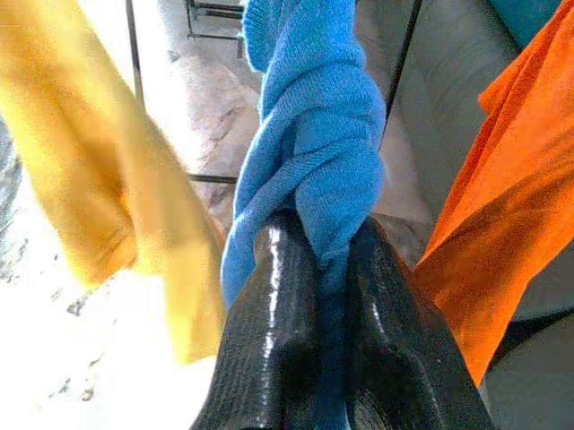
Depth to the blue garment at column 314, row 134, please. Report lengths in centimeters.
8.2

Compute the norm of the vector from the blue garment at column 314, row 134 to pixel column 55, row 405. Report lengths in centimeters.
77.2

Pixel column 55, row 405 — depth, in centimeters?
63.2

